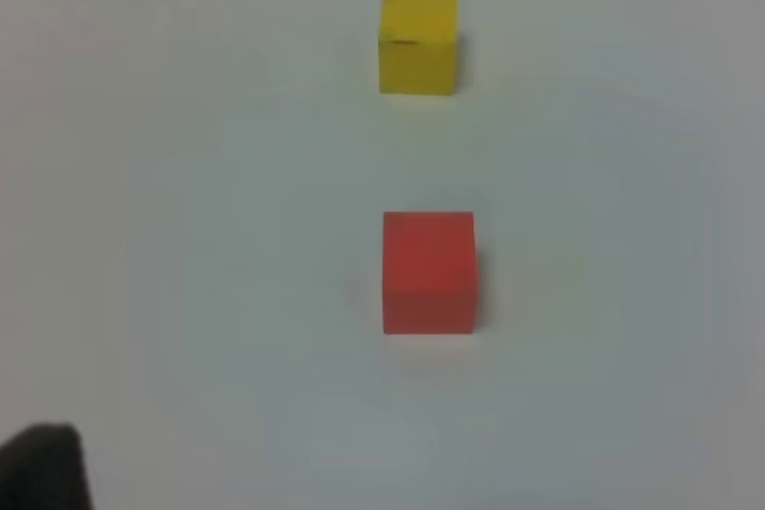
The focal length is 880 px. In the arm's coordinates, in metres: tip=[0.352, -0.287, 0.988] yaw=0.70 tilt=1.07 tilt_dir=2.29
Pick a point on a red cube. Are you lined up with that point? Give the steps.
Red cube: pixel (428, 273)
Going straight down, the gripper lands: below the picture
Offset right in the picture ≈ 0.007 m
Offset up in the picture ≈ 0.164 m
Picture right, in the arm's axes = (cos(yaw), sin(yaw)) = (cos(0.70), sin(0.70)) = (0.765, 0.644)
Picture up, in the arm's axes = (-sin(yaw), cos(yaw)) = (-0.644, 0.765)
Move = offset right × picture right + offset up × picture up = 0.007 × (0.765, 0.644) + 0.164 × (-0.644, 0.765) = (-0.100, 0.130) m
Target = tip + move = (0.352, -0.287) + (-0.100, 0.130) = (0.252, -0.157) m
Distance to move = √((-0.100)² + 0.130²) = 0.164 m
Lined up (within 0.02 m)? 0.164 ≥ 0.02, so no
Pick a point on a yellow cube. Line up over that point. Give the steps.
Yellow cube: pixel (419, 39)
Going straight down, the gripper lands: below the picture
Offset right in the picture ≈ 0.007 m
Offset up in the picture ≈ 0.304 m
Picture right, in the arm's axes = (cos(yaw), sin(yaw)) = (cos(0.70), sin(0.70)) = (0.765, 0.644)
Picture up, in the arm's axes = (-sin(yaw), cos(yaw)) = (-0.644, 0.765)
Move = offset right × picture right + offset up × picture up = 0.007 × (0.765, 0.644) + 0.304 × (-0.644, 0.765) = (-0.190, 0.237) m
Target = tip + move = (0.352, -0.287) + (-0.190, 0.237) = (0.162, -0.050) m
Distance to move = √((-0.190)² + 0.237²) = 0.304 m
Lined up before the move (within 0.02 m)? 0.304 ≥ 0.02, so no
